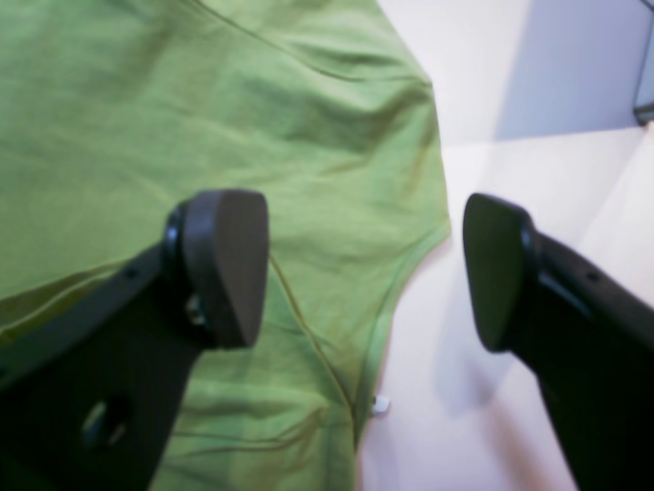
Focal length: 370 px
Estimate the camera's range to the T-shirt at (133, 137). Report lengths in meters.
0.190 meters
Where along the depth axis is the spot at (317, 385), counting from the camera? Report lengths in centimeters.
21.4 centimeters
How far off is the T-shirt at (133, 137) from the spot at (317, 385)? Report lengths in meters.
0.160 meters
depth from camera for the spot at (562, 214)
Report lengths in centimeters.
27.3 centimeters
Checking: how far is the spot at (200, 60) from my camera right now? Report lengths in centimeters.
19.8 centimeters
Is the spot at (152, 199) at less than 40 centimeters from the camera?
yep
